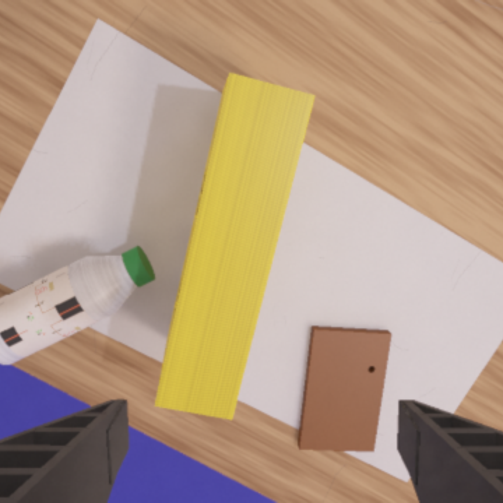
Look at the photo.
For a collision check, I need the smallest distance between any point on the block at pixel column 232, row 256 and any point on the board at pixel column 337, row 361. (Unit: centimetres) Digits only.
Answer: 6.9
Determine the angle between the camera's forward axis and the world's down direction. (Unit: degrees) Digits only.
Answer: 13
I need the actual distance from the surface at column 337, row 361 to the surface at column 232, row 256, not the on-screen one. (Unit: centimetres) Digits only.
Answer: 18.7
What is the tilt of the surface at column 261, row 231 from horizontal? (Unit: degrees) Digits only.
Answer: 0
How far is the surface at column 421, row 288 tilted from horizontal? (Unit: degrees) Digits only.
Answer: 0
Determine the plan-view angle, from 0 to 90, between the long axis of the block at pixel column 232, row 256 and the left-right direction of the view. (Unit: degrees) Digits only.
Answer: 76
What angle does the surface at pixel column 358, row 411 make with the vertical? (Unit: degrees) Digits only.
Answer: 90
